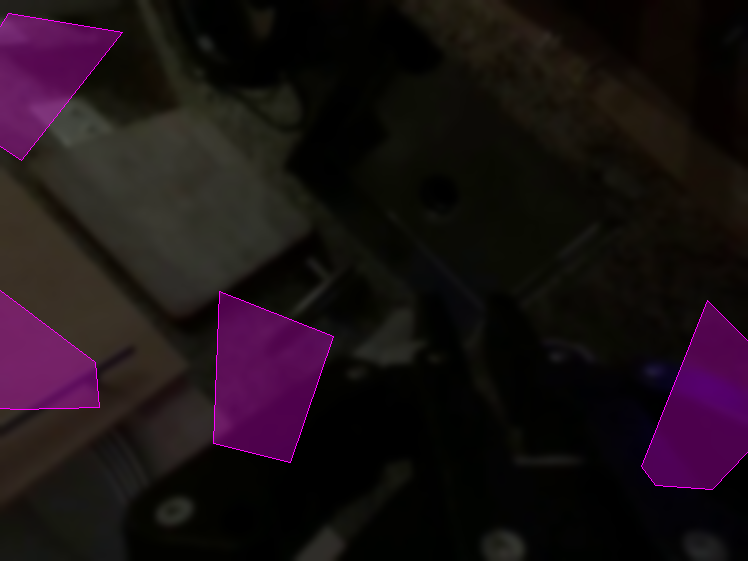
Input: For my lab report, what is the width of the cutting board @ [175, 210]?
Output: approx. 395 mm
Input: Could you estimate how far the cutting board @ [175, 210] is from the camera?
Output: approx. 1072 mm
